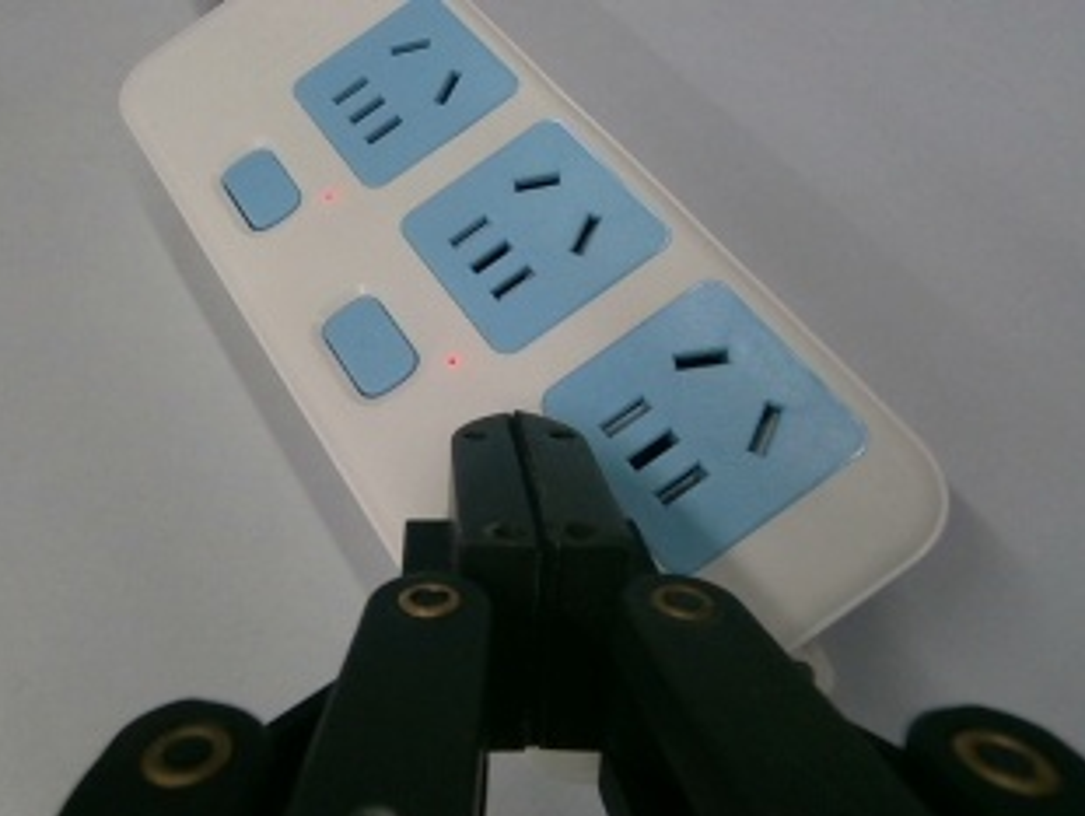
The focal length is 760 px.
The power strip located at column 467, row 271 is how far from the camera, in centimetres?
12.7 cm
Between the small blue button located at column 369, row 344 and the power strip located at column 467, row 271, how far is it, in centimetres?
2.0 cm
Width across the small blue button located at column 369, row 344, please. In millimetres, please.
11 mm
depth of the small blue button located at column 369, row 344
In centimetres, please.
12.7 cm
